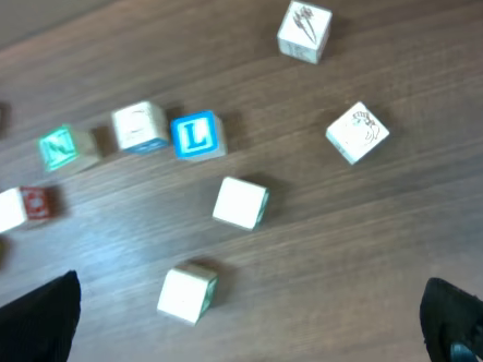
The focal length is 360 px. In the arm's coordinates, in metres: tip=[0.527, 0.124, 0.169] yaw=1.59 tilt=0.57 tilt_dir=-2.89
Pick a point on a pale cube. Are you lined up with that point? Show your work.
Pale cube: pixel (357, 132)
Going straight down, the gripper lands at: (285, 239)
Offset right in the image ≈ 0.051 m
Offset up in the image ≈ 0.076 m
Image right, in the arm's axes = (cos(yaw), sin(yaw)) = (cos(1.59), sin(1.59)) = (-0.019, 1.000)
Image up, in the arm's axes = (-sin(yaw), cos(yaw)) = (-1.000, -0.019)
Move = offset right × image right + offset up × image up = 0.051 × (-0.019, 1.000) + 0.076 × (-1.000, -0.019) = (-0.077, 0.050) m
Target = tip + move = (0.527, 0.124) + (-0.077, 0.050) = (0.450, 0.174) m
Length of the move = √((-0.077)² + 0.050²) = 0.092 m
Lined up (within 0.02 m)? 0.092 ≥ 0.02, so no
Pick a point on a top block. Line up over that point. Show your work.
Top block: pixel (303, 33)
Going straight down, the gripper lands at: (285, 239)
Offset right in the image ≈ 0.016 m
Offset up in the image ≈ 0.150 m
Image right, in the arm's axes = (cos(yaw), sin(yaw)) = (cos(1.59), sin(1.59)) = (-0.019, 1.000)
Image up, in the arm's axes = (-sin(yaw), cos(yaw)) = (-1.000, -0.019)
Move = offset right × image right + offset up × image up = 0.016 × (-0.019, 1.000) + 0.150 × (-1.000, -0.019) = (-0.150, 0.013) m
Target = tip + move = (0.527, 0.124) + (-0.150, 0.013) = (0.377, 0.137) m
Length of the move = √((-0.150)² + 0.013²) = 0.151 m
Lined up already (within 0.02 m)? 0.151 ≥ 0.02, so no
